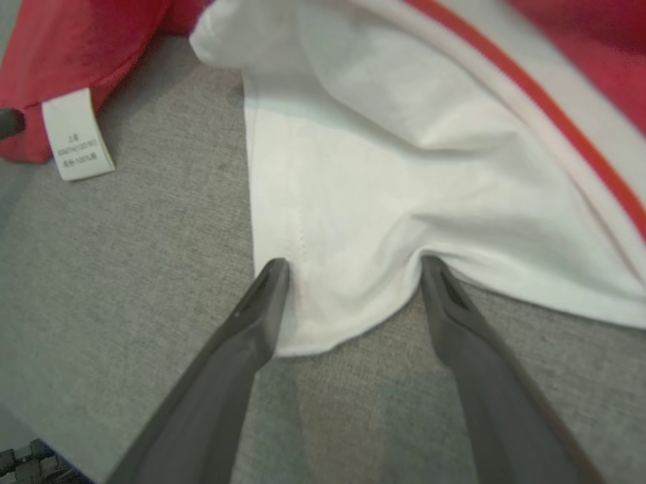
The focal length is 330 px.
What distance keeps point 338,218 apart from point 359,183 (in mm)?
12

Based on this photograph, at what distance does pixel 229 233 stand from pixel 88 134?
0.256ft

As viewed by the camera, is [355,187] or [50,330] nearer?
[355,187]

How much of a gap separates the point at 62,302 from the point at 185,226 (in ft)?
0.212

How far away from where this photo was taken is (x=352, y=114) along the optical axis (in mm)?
103

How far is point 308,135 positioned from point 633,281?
0.096 metres

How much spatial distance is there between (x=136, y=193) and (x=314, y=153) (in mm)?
79

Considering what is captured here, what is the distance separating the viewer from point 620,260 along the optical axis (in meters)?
0.072

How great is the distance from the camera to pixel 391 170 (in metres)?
0.098

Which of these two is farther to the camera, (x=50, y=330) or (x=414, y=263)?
(x=50, y=330)

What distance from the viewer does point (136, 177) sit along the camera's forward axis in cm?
13.8

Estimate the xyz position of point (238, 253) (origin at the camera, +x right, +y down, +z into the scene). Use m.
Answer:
(-0.030, 0.004, 0.118)

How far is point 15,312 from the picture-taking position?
0.481 feet

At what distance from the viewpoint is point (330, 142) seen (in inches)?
4.16

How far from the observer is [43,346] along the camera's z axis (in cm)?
13.9

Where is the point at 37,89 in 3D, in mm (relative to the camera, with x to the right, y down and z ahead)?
(-117, -63, 136)

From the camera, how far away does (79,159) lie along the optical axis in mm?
143

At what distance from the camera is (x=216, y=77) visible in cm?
13.4

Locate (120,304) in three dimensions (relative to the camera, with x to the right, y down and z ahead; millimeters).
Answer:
(-78, 24, 130)

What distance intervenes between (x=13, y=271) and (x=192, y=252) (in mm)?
95
